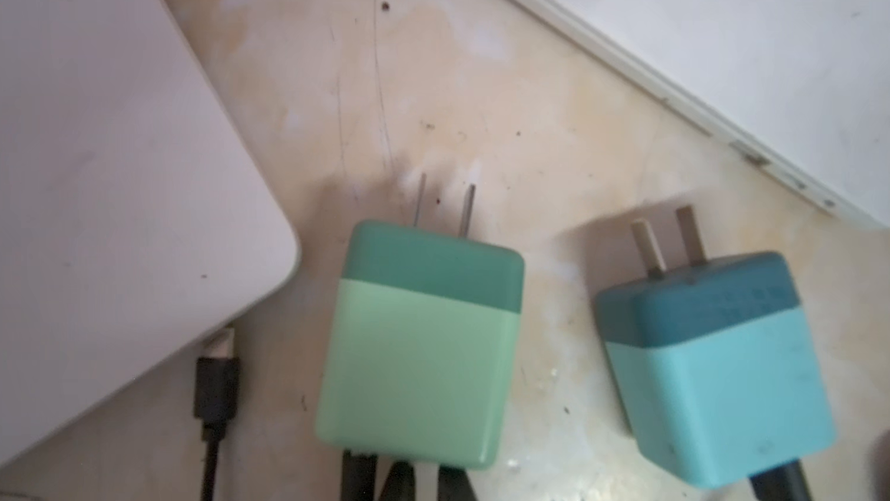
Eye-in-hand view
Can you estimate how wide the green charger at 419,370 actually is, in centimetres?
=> That'd be about 4.0 centimeters.
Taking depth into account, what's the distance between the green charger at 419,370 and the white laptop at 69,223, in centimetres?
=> Approximately 8.7 centimeters.
